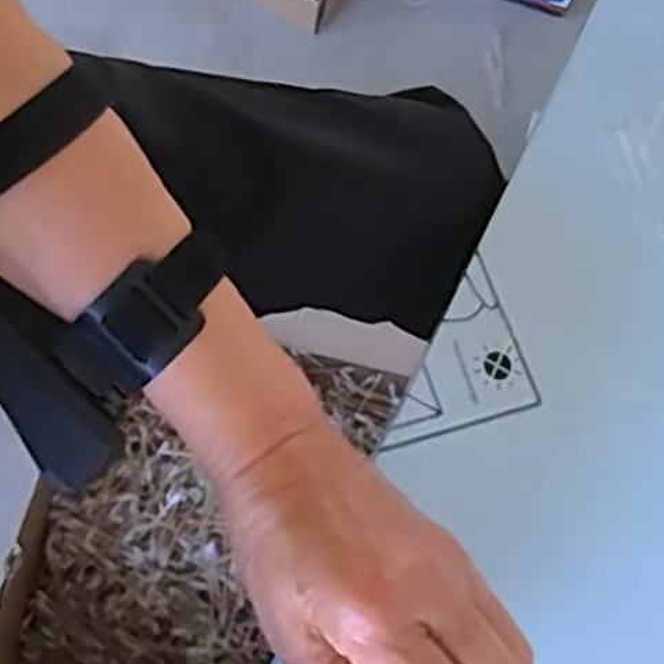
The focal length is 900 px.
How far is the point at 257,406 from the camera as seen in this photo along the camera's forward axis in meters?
0.342

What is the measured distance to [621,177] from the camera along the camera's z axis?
515mm

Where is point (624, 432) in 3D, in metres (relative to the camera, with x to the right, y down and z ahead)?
(0.146, 0.046, 0.485)

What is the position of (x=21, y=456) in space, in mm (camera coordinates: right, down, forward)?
(-304, 116, 891)

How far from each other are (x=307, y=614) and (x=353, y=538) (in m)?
0.028

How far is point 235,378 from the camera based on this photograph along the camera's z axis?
1.113ft

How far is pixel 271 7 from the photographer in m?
1.039

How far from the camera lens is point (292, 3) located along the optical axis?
3.286 ft

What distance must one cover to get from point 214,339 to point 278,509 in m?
0.063

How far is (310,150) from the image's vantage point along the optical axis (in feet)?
1.486

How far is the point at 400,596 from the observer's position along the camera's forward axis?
30.8 cm

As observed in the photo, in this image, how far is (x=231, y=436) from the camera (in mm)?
338

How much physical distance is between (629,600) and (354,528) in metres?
0.187

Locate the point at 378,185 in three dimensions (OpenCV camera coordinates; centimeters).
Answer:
(2.4, -7.8, 46.7)

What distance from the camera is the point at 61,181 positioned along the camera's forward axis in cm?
30.8

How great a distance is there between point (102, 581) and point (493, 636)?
20.76 inches

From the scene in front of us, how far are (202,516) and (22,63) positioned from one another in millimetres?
550
